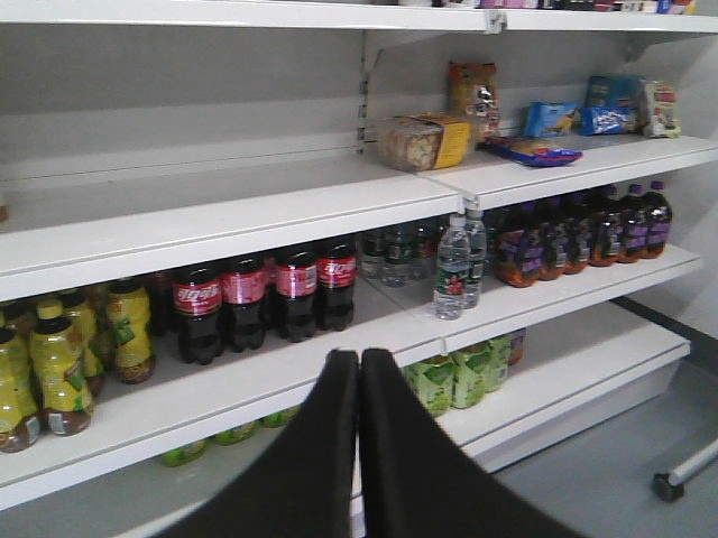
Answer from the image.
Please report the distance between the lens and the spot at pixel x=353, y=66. 115.2cm
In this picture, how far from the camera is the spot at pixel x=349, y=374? 10.2cm
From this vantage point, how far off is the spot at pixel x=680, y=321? 183.8cm
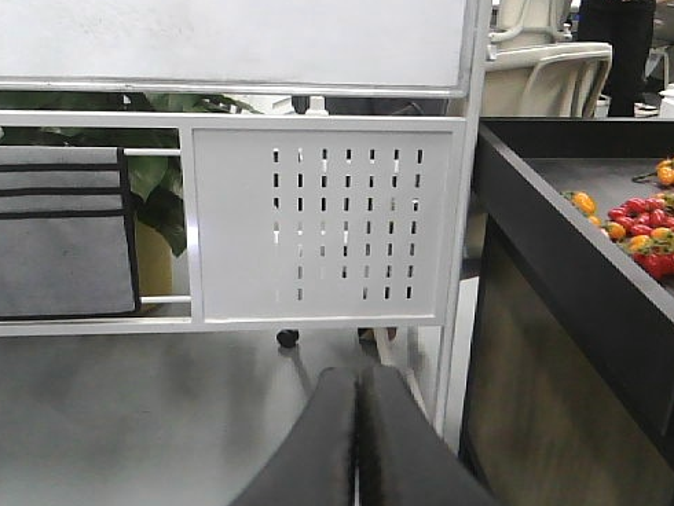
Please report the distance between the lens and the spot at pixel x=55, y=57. 100.1cm
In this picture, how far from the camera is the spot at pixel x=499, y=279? 113.6cm
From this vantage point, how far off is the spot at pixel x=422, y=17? 102.1cm
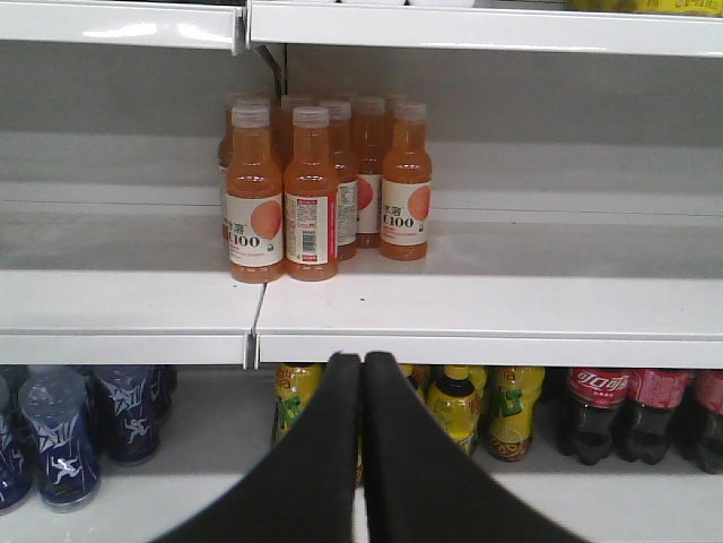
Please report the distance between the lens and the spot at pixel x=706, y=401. 77.7cm
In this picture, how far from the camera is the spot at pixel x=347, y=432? 8.5cm
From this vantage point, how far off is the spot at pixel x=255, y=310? 59.7cm
